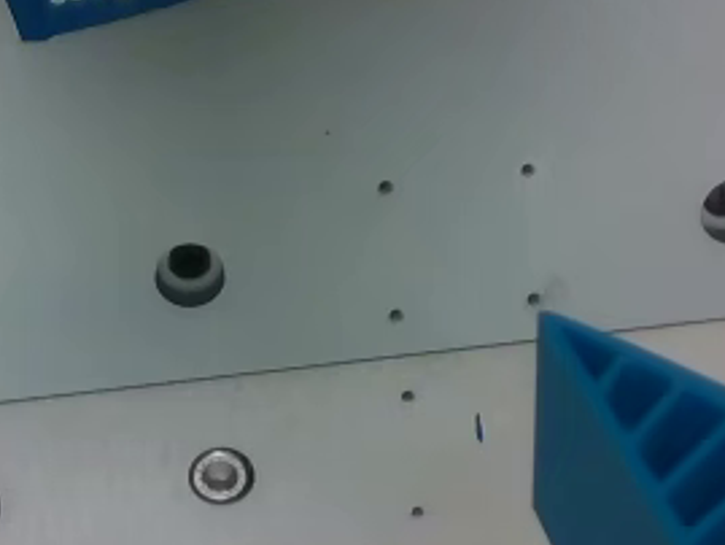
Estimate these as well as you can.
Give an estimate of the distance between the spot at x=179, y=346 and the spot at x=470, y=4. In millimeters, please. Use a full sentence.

The spot at x=179, y=346 and the spot at x=470, y=4 are 117 mm apart.

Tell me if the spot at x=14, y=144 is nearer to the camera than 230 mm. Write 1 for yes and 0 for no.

0

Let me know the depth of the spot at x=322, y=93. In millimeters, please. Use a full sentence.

Along the camera's viewing axis, the spot at x=322, y=93 is 406 mm out.

